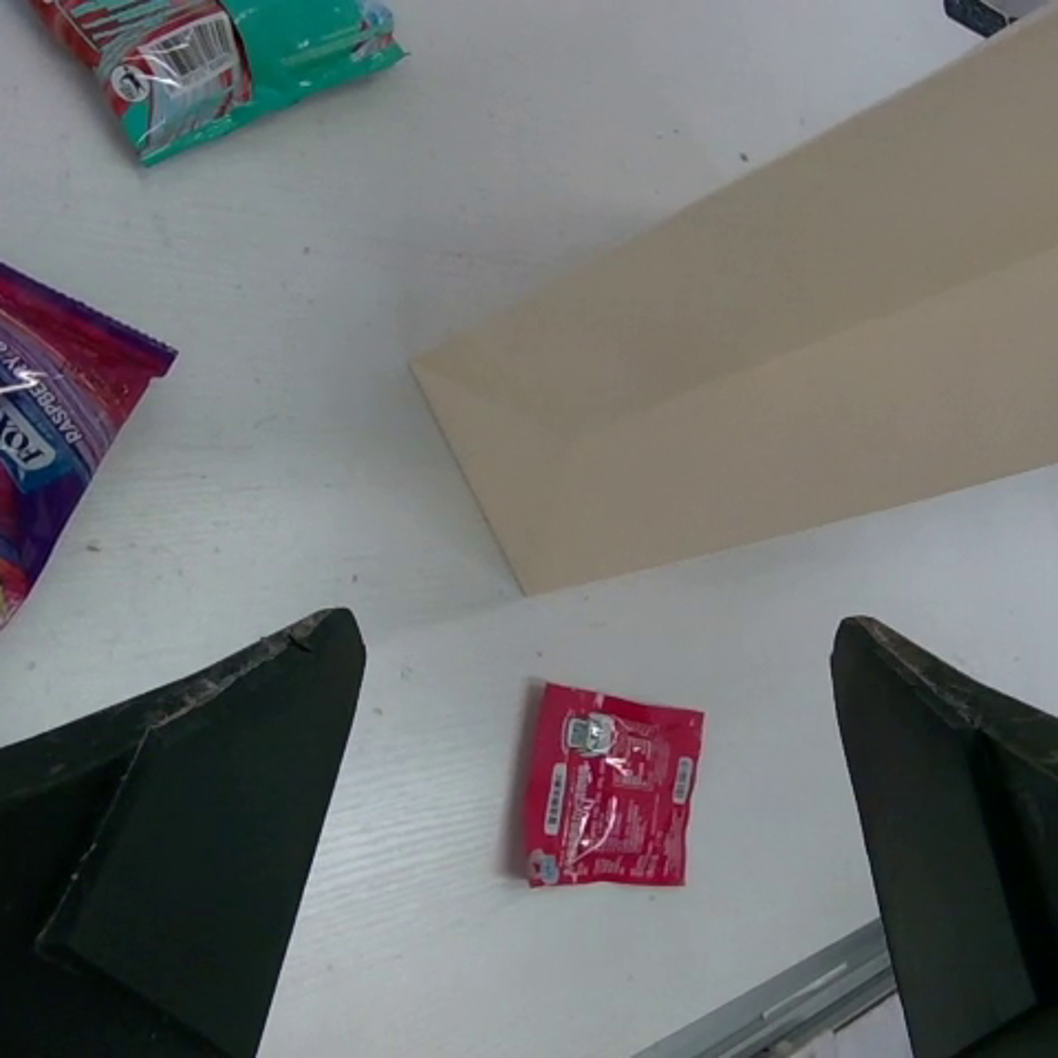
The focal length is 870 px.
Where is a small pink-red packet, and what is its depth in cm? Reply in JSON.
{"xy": [611, 781], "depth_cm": 41.7}
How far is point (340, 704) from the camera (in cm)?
14.3
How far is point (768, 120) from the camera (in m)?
0.553
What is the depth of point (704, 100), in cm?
51.8
